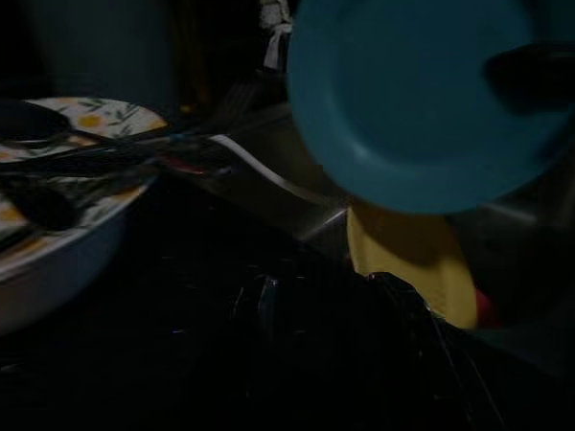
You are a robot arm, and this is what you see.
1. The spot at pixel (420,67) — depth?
~21.4 cm
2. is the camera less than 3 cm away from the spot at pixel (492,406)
no
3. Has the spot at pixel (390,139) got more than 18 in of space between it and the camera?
no
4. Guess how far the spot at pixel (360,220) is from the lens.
~36.7 cm
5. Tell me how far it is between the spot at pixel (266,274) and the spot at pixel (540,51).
~17.1 cm
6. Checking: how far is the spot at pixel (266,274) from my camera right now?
~20.1 cm
